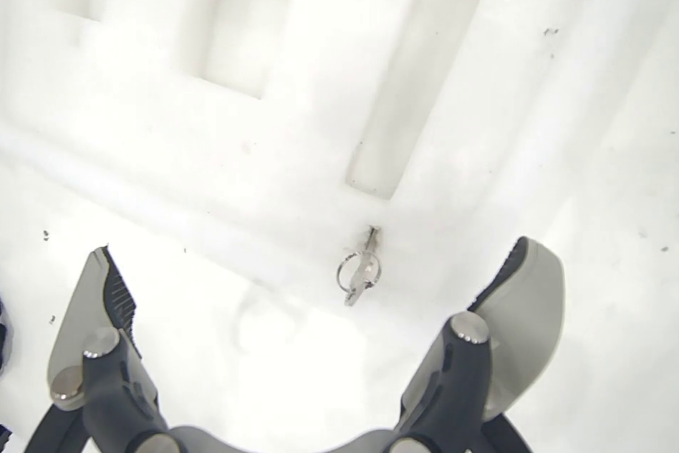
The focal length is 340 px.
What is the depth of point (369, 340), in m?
0.203
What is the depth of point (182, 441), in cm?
6.1
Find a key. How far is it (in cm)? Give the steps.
Location: (358, 273)
Edge pixels: (348, 255), (378, 280)
Size in pixels = sqrt((378 - 348)**2 + (280 - 255)**2) = 39 px
Actual size ~ 1.8 cm
Distance from the camera = focal length * actual size / size in pixels = 340 * 1.8 / 39 = 15.7 cm
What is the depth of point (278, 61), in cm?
14.6
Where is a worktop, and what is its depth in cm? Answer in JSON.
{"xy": [601, 222], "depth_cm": 14.7}
